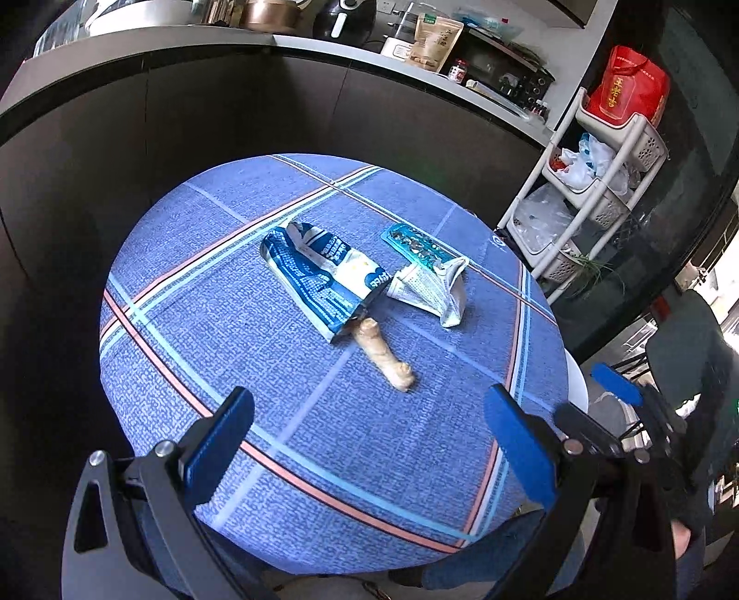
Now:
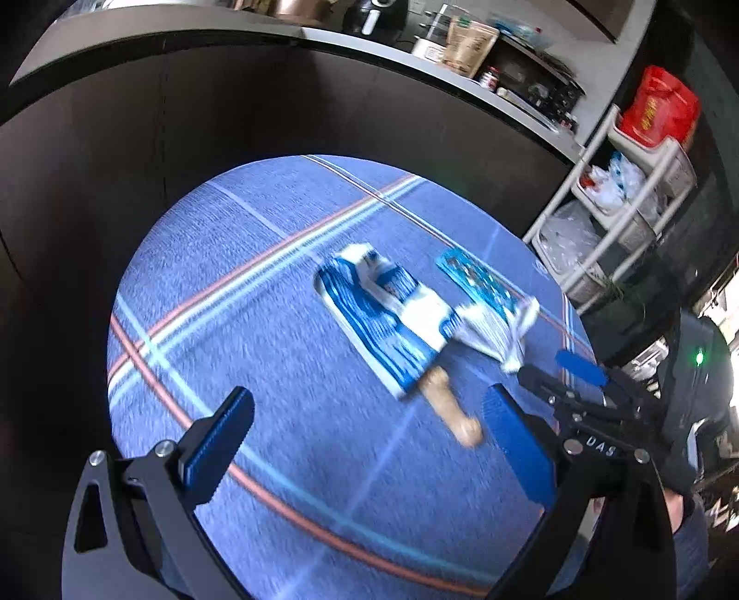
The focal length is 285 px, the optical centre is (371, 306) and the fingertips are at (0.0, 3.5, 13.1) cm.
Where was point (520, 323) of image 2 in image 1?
[451, 279]
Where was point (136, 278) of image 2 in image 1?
[124, 260]
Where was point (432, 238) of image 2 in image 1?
[380, 217]
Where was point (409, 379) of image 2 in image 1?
[339, 324]
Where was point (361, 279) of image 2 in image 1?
[295, 244]
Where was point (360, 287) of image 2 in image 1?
[297, 252]
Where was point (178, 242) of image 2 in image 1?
[158, 232]
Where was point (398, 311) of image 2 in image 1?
[332, 271]
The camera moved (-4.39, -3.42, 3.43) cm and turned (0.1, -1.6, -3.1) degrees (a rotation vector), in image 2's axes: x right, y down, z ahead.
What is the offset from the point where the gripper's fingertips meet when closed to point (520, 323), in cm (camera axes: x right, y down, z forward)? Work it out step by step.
In image 1: (451, 279)
Lens distortion: too large to triangulate
Depth ~ 20.9 cm
Right of the camera ~ 12.1 cm
Down from the camera ~ 1.4 cm
Offset = (right, down, depth) - fingertips = (12.1, 1.4, 20.9) - (0.0, 3.5, 13.1) = (12.1, -2.1, 7.8) cm
If I closed now, would that point be between the fingertips? no
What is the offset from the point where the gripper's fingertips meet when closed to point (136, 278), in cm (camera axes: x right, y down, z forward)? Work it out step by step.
In image 1: (124, 260)
Lens distortion: too large to triangulate
Depth ~ 16.7 cm
Right of the camera ~ -18.5 cm
Down from the camera ~ -2.3 cm
Offset = (right, down, depth) - fingertips = (-18.5, -2.3, 16.7) - (0.0, 3.5, 13.1) = (-18.5, -5.8, 3.6) cm
If I closed now, would that point be between the fingertips? no
